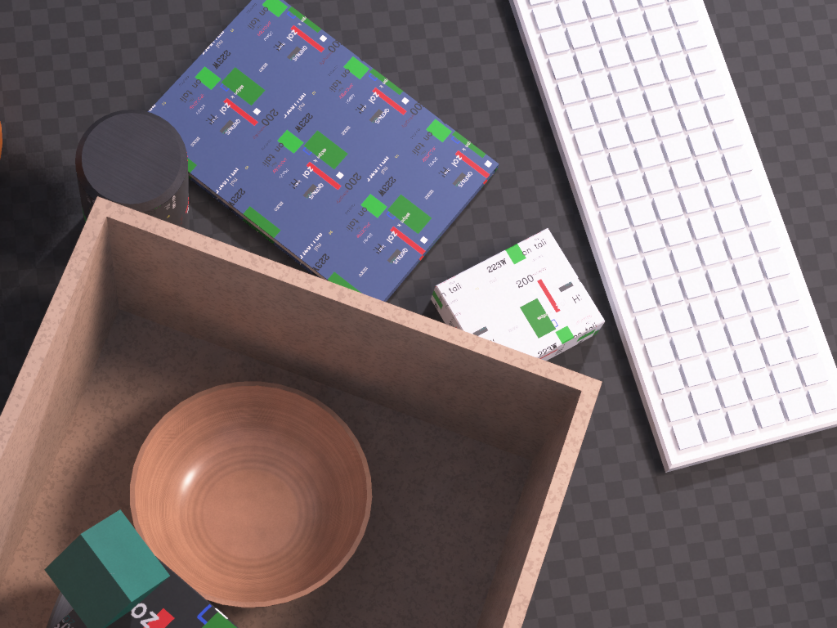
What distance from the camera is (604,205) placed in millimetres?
1257

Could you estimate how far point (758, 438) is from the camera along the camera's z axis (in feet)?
4.003

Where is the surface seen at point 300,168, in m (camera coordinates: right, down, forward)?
(-0.078, -0.096, 1.246)

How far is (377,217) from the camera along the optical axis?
124.1cm

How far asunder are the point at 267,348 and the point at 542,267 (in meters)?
0.187

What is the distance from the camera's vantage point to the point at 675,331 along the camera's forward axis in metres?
1.235

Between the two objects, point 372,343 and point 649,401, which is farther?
point 649,401

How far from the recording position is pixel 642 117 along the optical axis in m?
1.282

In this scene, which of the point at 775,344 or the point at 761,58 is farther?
the point at 761,58

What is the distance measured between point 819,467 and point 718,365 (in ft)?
0.309

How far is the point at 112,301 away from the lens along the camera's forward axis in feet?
3.857

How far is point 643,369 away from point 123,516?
1.211 feet

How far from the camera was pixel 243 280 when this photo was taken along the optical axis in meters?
1.075

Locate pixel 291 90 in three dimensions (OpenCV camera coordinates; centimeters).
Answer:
(-8.5, -14.9, 126.2)

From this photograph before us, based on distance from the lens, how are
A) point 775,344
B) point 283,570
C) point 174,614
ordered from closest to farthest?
1. point 174,614
2. point 283,570
3. point 775,344

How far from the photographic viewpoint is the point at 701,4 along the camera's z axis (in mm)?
1313

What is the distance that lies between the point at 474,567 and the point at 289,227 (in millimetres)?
250
